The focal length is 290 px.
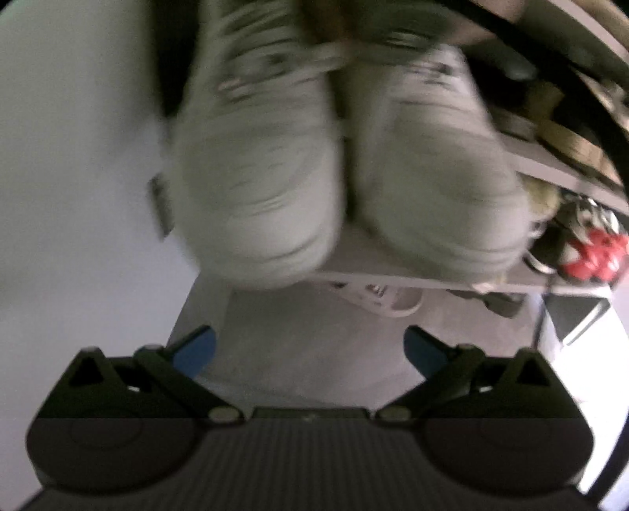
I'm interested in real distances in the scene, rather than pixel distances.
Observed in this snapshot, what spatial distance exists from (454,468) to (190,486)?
48 millimetres

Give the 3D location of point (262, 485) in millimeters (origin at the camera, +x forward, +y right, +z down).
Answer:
(39, -8, 38)

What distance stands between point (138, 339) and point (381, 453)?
1.042 feet

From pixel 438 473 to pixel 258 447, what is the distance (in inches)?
1.37

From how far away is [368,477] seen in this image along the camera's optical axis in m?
0.041

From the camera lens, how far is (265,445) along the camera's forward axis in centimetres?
4.9

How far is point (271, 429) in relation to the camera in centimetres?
5.4

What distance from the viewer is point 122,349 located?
0.830 ft

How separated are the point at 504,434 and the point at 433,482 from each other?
0.83 inches

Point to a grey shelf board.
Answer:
(393, 280)

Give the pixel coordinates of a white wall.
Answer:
(70, 157)

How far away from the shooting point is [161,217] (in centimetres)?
30.4

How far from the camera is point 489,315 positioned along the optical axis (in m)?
0.524

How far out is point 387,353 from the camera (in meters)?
0.465

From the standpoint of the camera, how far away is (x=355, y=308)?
52.4 centimetres

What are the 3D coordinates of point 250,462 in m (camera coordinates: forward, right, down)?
(0.044, -0.011, 0.037)
